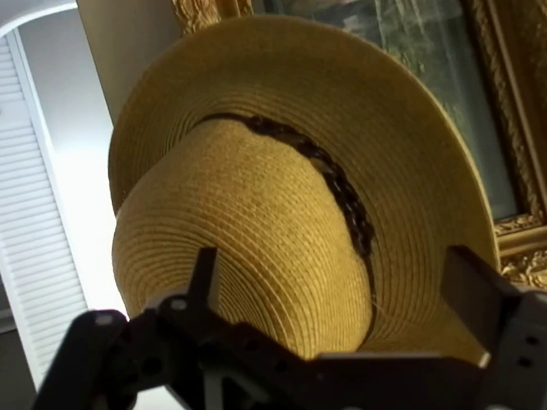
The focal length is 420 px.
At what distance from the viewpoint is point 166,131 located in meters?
0.297

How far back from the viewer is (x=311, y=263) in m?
0.215

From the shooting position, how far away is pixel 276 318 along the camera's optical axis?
8.01 inches

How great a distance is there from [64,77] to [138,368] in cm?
188.1

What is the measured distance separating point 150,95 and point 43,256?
64.20 inches

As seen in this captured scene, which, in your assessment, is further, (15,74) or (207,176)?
(15,74)

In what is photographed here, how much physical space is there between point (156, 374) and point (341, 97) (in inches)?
7.63

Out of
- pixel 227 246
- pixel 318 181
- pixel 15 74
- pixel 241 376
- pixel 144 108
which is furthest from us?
pixel 15 74

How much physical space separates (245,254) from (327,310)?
5.6cm

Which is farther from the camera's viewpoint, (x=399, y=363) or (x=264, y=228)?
(x=264, y=228)

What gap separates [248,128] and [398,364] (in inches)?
7.07

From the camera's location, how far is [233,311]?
206 mm

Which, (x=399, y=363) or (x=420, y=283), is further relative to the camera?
(x=420, y=283)

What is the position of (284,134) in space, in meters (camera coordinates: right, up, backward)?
(0.006, 0.042, -0.248)

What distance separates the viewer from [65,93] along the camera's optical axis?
66.86 inches

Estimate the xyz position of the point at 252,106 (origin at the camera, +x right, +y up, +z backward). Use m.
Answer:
(-0.013, 0.062, -0.261)

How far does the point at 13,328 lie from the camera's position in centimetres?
186.5

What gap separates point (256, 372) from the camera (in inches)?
3.23

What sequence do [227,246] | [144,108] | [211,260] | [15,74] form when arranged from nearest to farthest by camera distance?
1. [211,260]
2. [227,246]
3. [144,108]
4. [15,74]

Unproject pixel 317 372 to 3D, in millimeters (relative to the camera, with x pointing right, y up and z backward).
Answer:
(8, -32, -80)

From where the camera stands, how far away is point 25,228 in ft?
5.365

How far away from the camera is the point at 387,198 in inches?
10.18

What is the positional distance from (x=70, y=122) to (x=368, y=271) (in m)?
1.740
